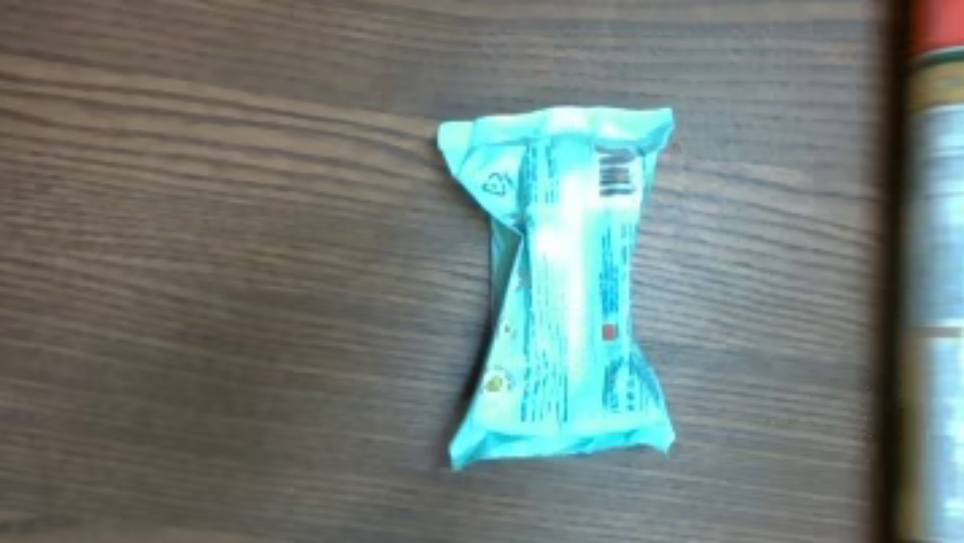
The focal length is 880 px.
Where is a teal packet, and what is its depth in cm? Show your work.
Pixel: (557, 166)
Endpoints: (555, 109), (567, 452)
Apparent size = √((567 - 555)² + (452 - 109)²) = 343 px
True size ≈ 12.3 cm
Distance from the camera = focal length × true size / apparent size = 880 × 12.3 / 343 = 31.6 cm
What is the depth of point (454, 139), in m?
0.312
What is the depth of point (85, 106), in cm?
31.5
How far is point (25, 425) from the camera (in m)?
0.315
